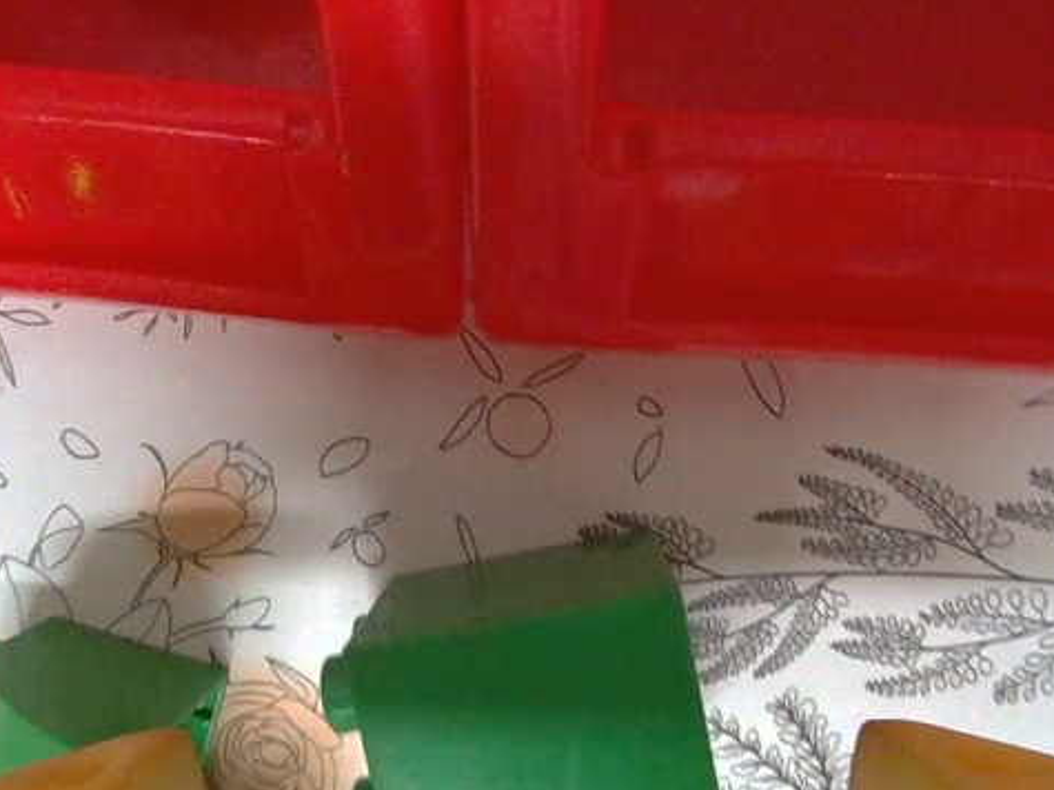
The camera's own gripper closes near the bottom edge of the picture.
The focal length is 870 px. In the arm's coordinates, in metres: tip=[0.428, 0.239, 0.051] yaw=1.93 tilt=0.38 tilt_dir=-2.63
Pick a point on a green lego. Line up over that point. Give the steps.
Green lego: pixel (522, 700)
Where the gripper would land: (529, 757)
Error right in the picture ≈ -0.001 m
Error up in the picture ≈ 0.007 m
Picture right, in the arm's axes = (cos(yaw), sin(yaw)) = (cos(1.93), sin(1.93)) = (-0.352, 0.936)
Picture up, in the arm's axes = (-sin(yaw), cos(yaw)) = (-0.936, -0.352)
Move = error right × picture right + error up × picture up = -0.001 × (-0.352, 0.936) + 0.007 × (-0.936, -0.352) = (-0.006, -0.003) m
New position = tip + move = (0.428, 0.239) + (-0.006, -0.003) = (0.422, 0.236) m
Distance to move = √((-0.006)² + (-0.003)²) = 0.007 m
Already lined up (within 0.02 m)? 0.007 < 0.02, so yes
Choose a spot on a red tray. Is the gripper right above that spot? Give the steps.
Red tray: pixel (236, 140)
Where the gripper would land: (529, 757)
Error right in the picture ≈ -0.024 m
Error up in the picture ≈ 0.064 m
Picture right, in the arm's axes = (cos(yaw), sin(yaw)) = (cos(1.93), sin(1.93)) = (-0.352, 0.936)
Picture up, in the arm's axes = (-sin(yaw), cos(yaw)) = (-0.936, -0.352)
Move = error right × picture right + error up × picture up = -0.024 × (-0.352, 0.936) + 0.064 × (-0.936, -0.352) = (-0.051, -0.045) m
New position = tip + move = (0.428, 0.239) + (-0.051, -0.045) = (0.377, 0.194) m
Distance to move = √((-0.051)² + (-0.045)²) = 0.068 m
Lined up (within 0.02 m)? 0.068 ≥ 0.02, so no
